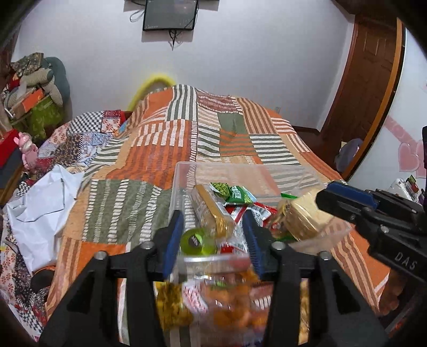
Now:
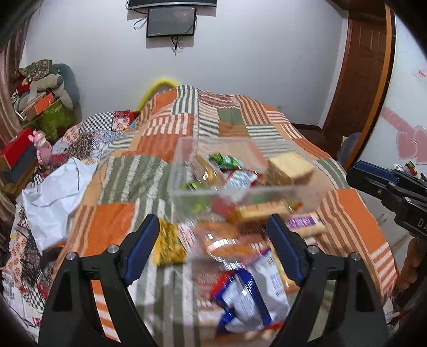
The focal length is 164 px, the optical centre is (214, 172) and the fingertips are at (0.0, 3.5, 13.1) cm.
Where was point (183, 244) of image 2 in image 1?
[188, 308]
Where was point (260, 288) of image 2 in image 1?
out of view
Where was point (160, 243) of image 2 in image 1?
[163, 310]
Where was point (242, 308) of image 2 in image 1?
out of view
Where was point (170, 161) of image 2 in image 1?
[164, 186]
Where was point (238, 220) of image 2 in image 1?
[252, 280]
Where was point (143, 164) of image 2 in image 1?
[132, 193]
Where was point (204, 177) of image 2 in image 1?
[212, 230]
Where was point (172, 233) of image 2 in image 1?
[176, 298]
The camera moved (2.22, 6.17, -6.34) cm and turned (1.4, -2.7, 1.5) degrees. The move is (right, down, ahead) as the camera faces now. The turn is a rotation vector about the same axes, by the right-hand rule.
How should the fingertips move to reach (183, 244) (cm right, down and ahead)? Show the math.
Same point in image 1: (188, 308)
Lens distortion: too large to triangulate
Depth ≈ 19.3 cm
Right of the camera ≈ -4.0 cm
Down from the camera ≈ 9.2 cm
Offset = (right, down, depth) − fingertips = (-4.0, 9.2, 19.3) − (0.0, 3.5, 13.1) = (-4.0, 5.7, 6.2) cm
Between the fingers? no
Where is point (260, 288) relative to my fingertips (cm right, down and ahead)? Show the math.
Same point in image 1: out of view, so can't triangulate
Depth ≈ 13.2 cm
Right of the camera ≈ 4.7 cm
Down from the camera ≈ 11.8 cm
Offset = (right, down, depth) − fingertips = (4.7, 11.8, 13.2) − (0.0, 3.5, 13.1) = (4.7, 8.3, 0.1) cm
Between the fingers? no
